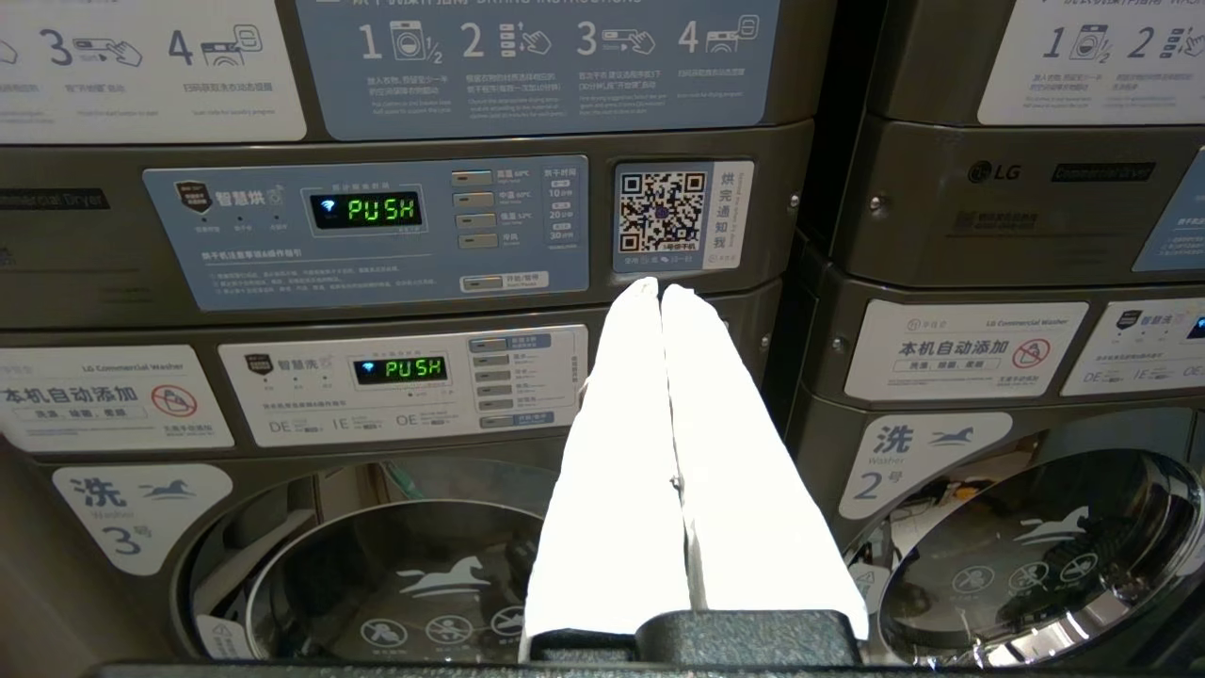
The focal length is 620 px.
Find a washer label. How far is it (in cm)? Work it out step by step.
Position in the image: (955, 351)
Edge pixels: (856, 350), (1064, 352)
Apparent size = √((1064 - 856)² + (352 - 350)²) = 208 px
Real size ≈ 19.3 cm
Depth = focal length × real size / apparent size = 620 × 19.3 / 208 = 57.5 cm
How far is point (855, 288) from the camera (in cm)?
52.7
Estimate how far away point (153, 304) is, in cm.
44.0
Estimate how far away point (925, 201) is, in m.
0.469
